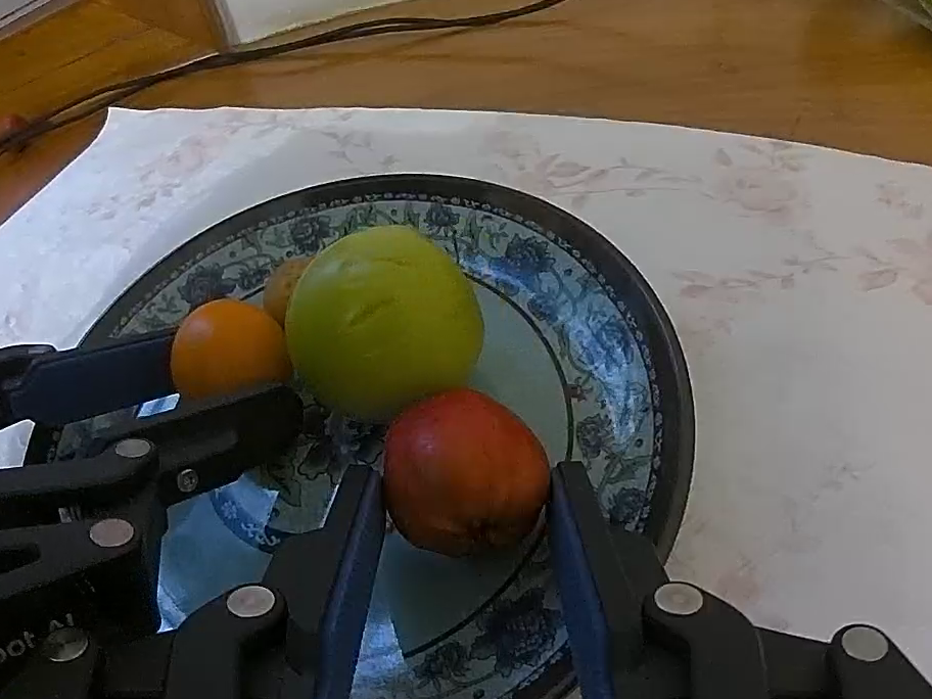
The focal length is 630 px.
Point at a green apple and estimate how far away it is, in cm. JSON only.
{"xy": [384, 323], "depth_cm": 12.6}
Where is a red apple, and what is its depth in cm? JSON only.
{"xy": [464, 475], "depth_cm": 11.0}
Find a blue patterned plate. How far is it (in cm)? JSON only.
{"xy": [464, 655], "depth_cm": 10.9}
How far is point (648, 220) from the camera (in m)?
0.198
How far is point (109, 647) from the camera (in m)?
0.067
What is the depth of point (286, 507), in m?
0.141
